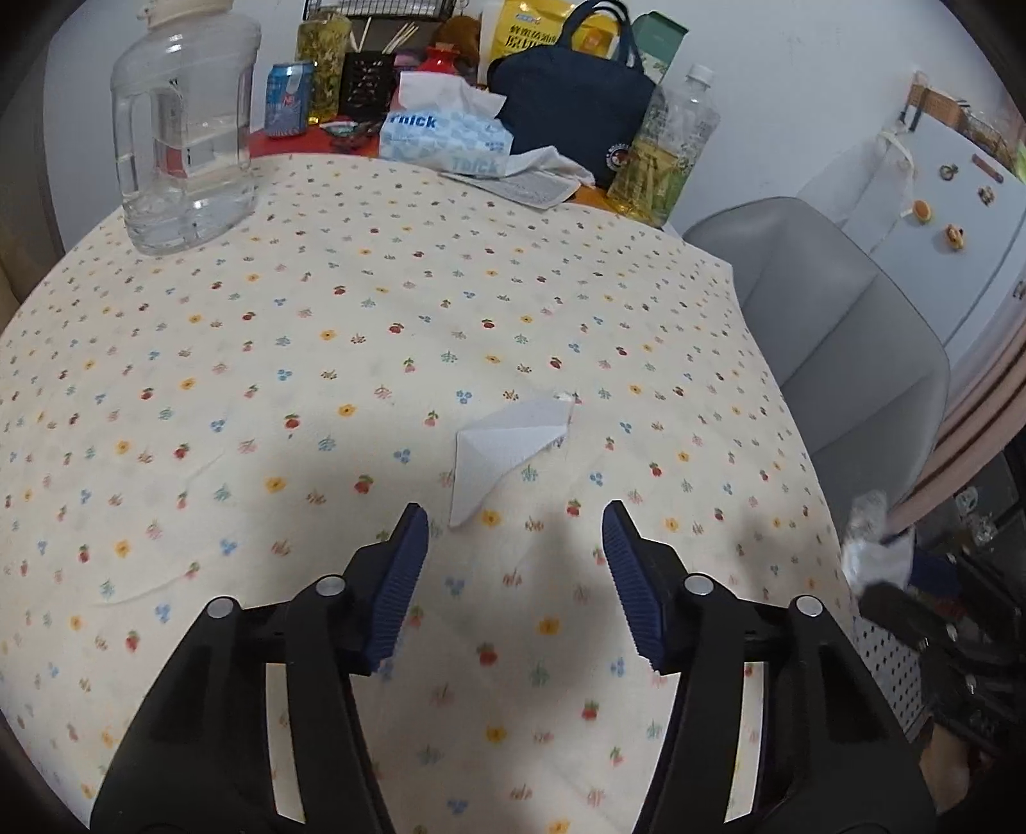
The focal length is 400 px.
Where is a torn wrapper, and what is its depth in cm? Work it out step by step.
Position in the image: (507, 450)
Edges: (476, 421), (516, 467)
Size in the image = sqrt((516 - 476)**2 + (467 - 421)**2) = 61 px
Actual size ~ 2.8 cm
Depth = focal length * actual size / size in the image = 400 * 2.8 / 61 = 18.4 cm
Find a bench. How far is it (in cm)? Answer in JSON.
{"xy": [257, 385], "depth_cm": 15.6}
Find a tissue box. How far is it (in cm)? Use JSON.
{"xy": [446, 138], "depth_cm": 32.4}
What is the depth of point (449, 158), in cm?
33.6
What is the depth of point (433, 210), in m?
0.30
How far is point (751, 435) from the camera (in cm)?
23.8
